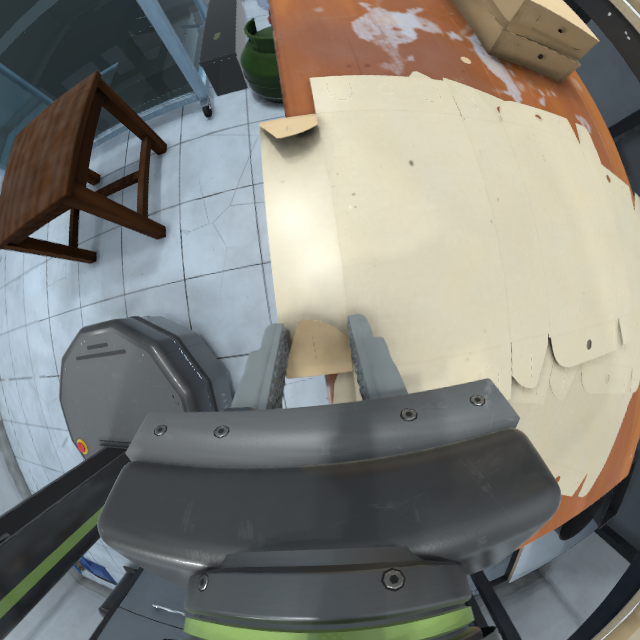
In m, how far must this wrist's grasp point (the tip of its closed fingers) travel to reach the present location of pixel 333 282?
0.033

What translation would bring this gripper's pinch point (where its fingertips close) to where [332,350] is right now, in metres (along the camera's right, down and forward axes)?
(0.009, 0.010, -0.002)

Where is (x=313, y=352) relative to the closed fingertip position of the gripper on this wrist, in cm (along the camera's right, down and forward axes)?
(-0.2, 1.1, -0.2)

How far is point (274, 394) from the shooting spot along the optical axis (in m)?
0.112

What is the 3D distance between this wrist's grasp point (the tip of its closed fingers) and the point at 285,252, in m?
0.054

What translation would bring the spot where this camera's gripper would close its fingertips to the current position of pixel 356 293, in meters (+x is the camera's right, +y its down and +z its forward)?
(0.024, -0.024, 0.005)

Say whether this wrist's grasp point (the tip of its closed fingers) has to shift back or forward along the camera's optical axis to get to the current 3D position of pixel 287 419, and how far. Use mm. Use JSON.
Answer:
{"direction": "back", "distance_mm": 92}

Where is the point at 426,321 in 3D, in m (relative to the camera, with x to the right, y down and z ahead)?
(0.068, 0.001, 0.169)

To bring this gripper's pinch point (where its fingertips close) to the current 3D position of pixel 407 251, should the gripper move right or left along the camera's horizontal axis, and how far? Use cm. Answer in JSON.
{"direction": "right", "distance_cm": 5.7}

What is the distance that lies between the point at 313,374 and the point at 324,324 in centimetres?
3.6

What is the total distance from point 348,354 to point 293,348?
0.106 ft

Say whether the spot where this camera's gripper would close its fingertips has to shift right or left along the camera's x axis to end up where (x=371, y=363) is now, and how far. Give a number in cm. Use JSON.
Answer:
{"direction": "right", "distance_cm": 2.3}

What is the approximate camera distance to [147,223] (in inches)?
26.02

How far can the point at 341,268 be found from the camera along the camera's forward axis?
0.552ft

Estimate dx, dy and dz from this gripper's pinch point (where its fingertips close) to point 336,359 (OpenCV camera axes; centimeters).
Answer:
(1.1, 1.5, 0.1)

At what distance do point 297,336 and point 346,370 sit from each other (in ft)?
0.126

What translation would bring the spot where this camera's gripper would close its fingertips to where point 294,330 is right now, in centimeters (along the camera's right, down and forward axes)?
(-1.4, -0.2, 0.7)

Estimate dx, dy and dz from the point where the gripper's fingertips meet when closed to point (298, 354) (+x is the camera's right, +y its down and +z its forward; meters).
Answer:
(-0.011, 0.012, -0.002)

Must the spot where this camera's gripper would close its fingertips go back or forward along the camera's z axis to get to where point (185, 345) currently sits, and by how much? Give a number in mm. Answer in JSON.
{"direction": "forward", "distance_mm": 475}

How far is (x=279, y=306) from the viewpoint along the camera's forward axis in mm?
171
